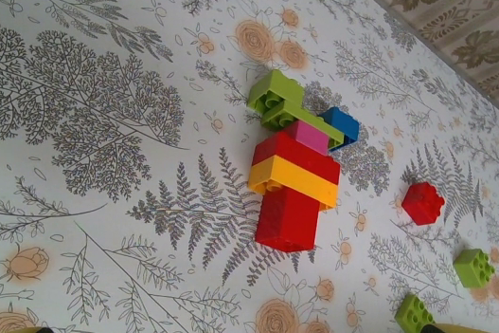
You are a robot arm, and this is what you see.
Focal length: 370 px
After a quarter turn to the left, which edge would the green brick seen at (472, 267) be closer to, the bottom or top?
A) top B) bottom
A
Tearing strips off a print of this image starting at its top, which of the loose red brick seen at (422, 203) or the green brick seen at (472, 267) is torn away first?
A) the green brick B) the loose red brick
B
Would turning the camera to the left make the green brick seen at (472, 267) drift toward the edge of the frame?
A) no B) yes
B
